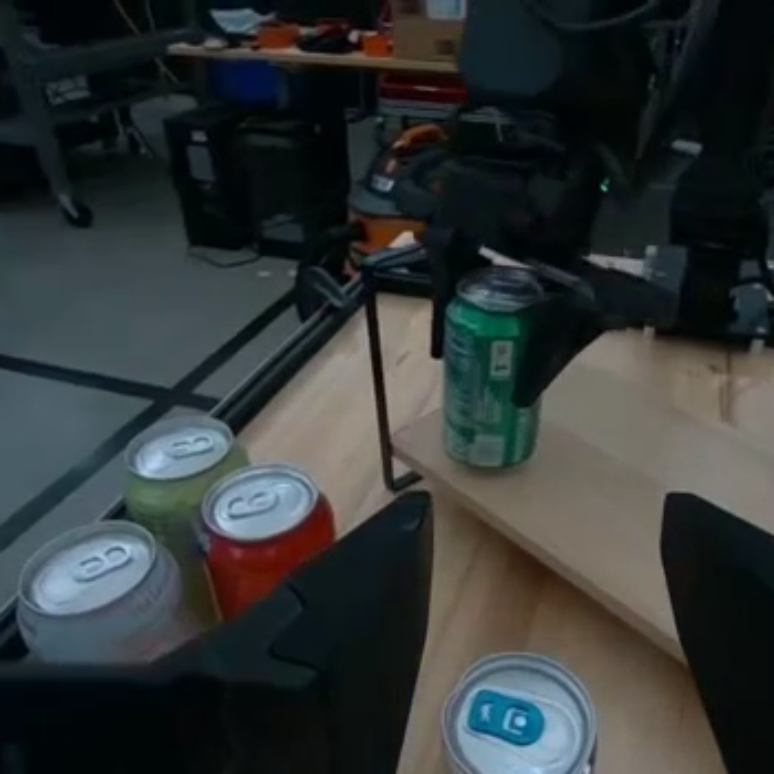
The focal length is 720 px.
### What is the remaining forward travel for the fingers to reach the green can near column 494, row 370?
31.1 cm.

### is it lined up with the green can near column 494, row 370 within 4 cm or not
Nope.

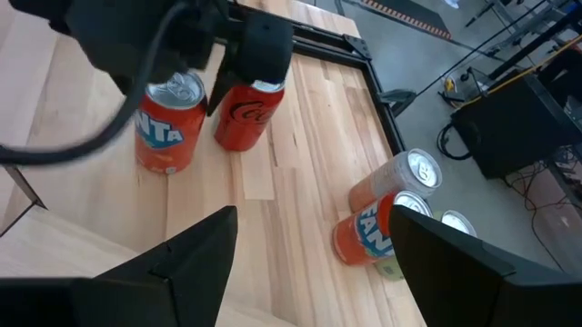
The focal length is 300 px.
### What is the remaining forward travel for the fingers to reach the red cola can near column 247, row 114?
23.9 cm.

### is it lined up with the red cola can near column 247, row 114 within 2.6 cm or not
Nope.

